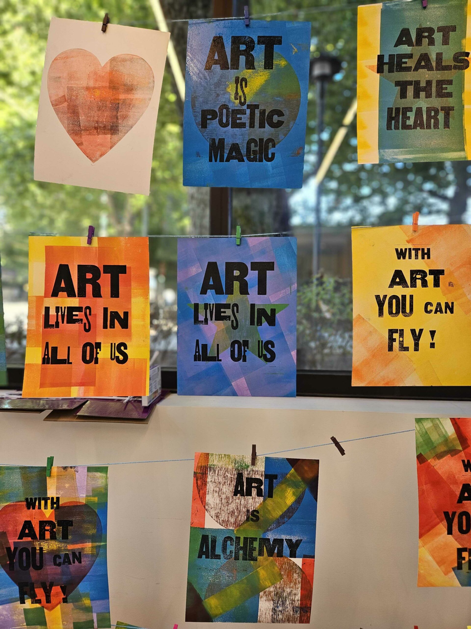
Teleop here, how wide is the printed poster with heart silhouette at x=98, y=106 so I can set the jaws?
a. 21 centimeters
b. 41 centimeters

a. 21 centimeters

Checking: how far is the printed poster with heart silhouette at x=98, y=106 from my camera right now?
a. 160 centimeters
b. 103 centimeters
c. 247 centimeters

b. 103 centimeters

